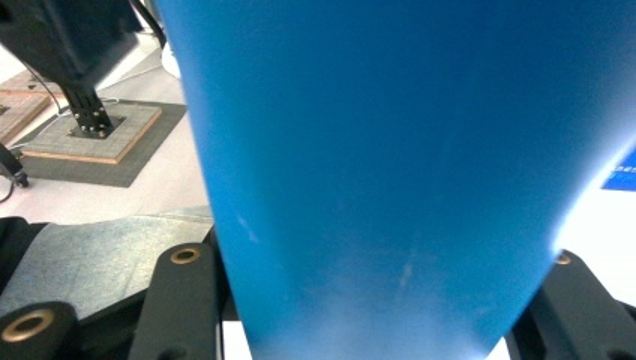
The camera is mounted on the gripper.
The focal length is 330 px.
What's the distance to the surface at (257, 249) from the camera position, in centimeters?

6 cm

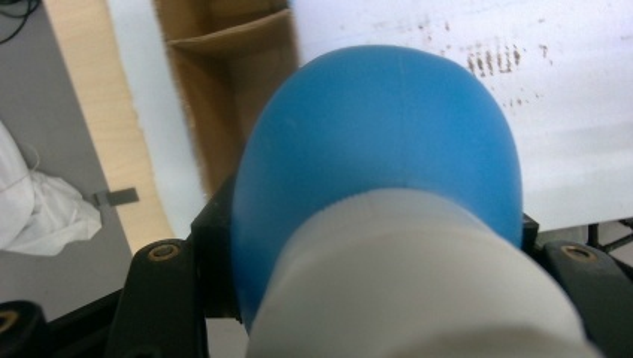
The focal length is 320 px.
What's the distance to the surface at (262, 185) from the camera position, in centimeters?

9 cm

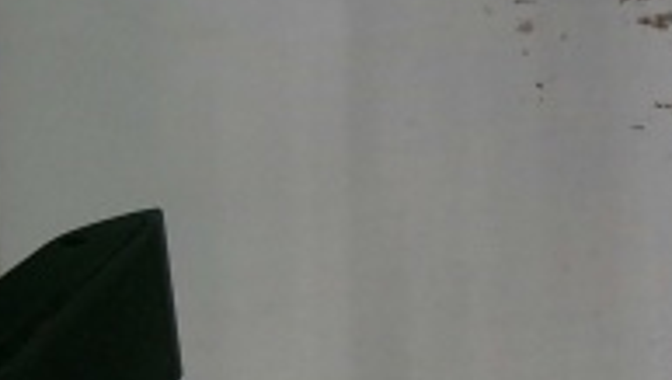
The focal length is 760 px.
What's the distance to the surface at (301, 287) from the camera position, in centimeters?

27 cm

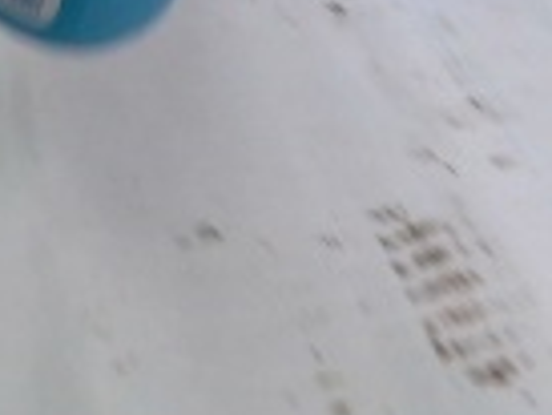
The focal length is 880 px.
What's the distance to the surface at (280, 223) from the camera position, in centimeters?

32 cm

